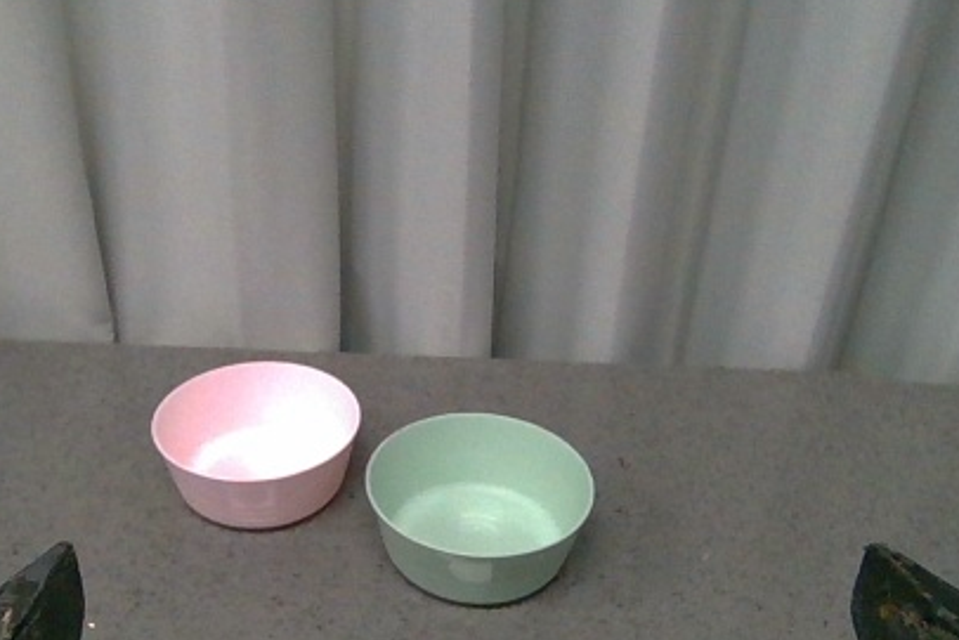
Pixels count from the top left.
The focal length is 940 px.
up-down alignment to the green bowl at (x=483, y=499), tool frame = Down: 273 millimeters.
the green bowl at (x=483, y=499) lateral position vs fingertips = Right: 54 millimeters.
